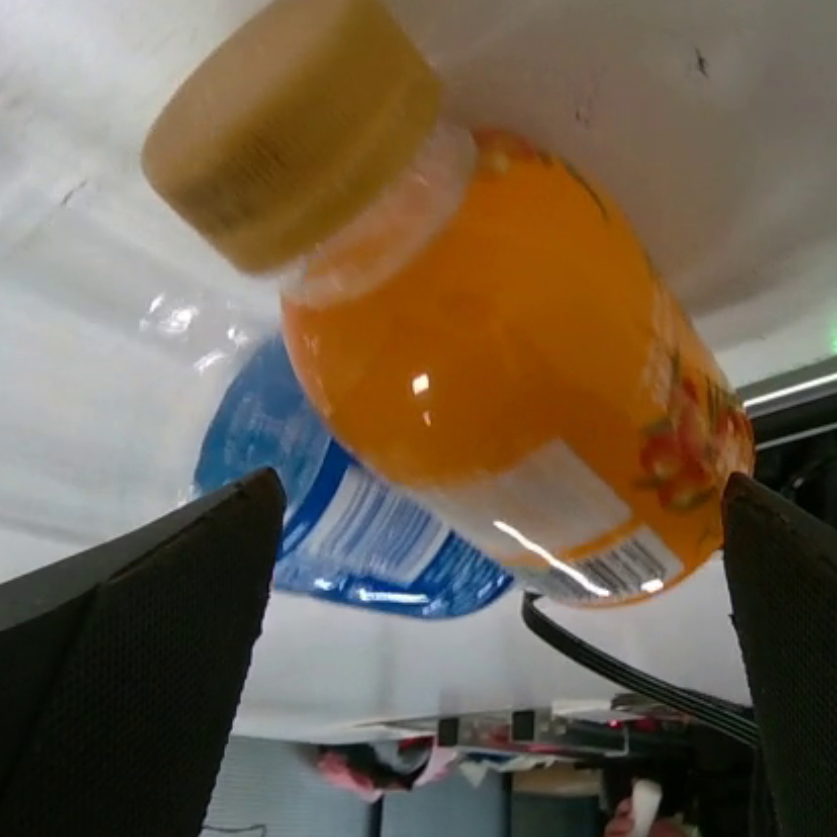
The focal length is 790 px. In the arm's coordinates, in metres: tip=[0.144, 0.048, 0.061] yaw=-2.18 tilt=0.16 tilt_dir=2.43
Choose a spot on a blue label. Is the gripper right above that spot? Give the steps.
Blue label: pixel (360, 544)
Spot straight below the gripper: (500, 488)
Gap right in the image ≈ -0.032 m
Gap up in the image ≈ -0.026 m
Image right, in the arm's axes = (cos(yaw), sin(yaw)) = (cos(-2.18), sin(-2.18)) = (-0.572, -0.820)
Image up, in the arm's axes = (-sin(yaw), cos(yaw)) = (0.820, -0.572)
Move = gap right * image right + gap up * image up = -0.032 * (-0.572, -0.820) + (-0.026) * (0.820, -0.572) = (-0.003, 0.041) m
New position = tip + move = (0.144, 0.048) + (-0.003, 0.041) = (0.141, 0.089) m
Length of the move = sqrt((-0.003)^2 + 0.041^2) = 0.041 m
Lined up (within 0.02 m)? 0.041 >= 0.02, so no
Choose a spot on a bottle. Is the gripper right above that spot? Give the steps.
Bottle: pixel (490, 342)
Spot straight below the gripper: (500, 488)
Gap right in the image ≈ 0.000 m
Gap up in the image ≈ 0.042 m
Image right, in the arm's axes = (cos(yaw), sin(yaw)) = (cos(-2.18), sin(-2.18)) = (-0.572, -0.820)
Image up, in the arm's axes = (-sin(yaw), cos(yaw)) = (0.820, -0.572)
Move = gap right * image right + gap up * image up = 0.000 * (-0.572, -0.820) + 0.042 * (0.820, -0.572) = (0.034, -0.024) m
New position = tip + move = (0.144, 0.048) + (0.034, -0.024) = (0.178, 0.024) m
Length of the move = sqrt(0.034^2 + (-0.024)^2) = 0.042 m
Lined up (within 0.02 m)? 0.042 >= 0.02, so no
